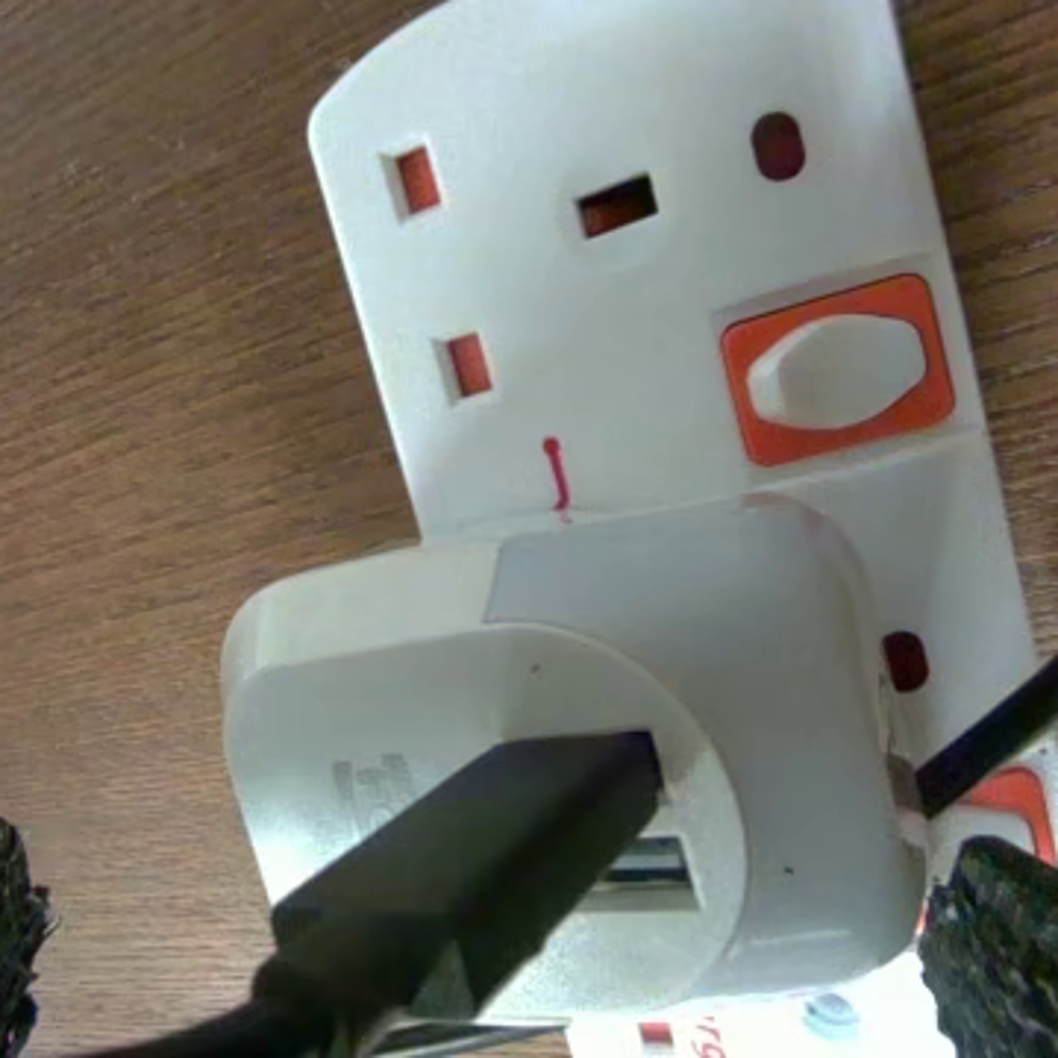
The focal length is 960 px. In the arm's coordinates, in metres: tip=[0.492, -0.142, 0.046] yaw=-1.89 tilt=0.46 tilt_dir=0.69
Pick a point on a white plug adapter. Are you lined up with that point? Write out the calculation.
White plug adapter: pixel (556, 671)
Spot straight below the gripper: (630, 699)
Error right in the picture ≈ 0.010 m (measured in the arm's xy plane; from this camera angle, the point appears left of the landing spot)
Error up in the picture ≈ 0.025 m
Picture right, in the arm's axes = (cos(yaw), sin(yaw)) = (cos(-1.89), sin(-1.89)) = (-0.314, -0.949)
Picture up, in the arm's axes = (-sin(yaw), cos(yaw)) = (0.949, -0.314)
Move = error right × picture right + error up × picture up = 0.010 × (-0.314, -0.949) + 0.025 × (0.949, -0.314) = (0.021, -0.017) m
Target = tip + move = (0.492, -0.142) + (0.021, -0.017) = (0.513, -0.159) m
Length of the move = √(0.021² + (-0.017)²) = 0.027 m
Lined up (within 0.02 m)? 0.027 ≥ 0.02, so no
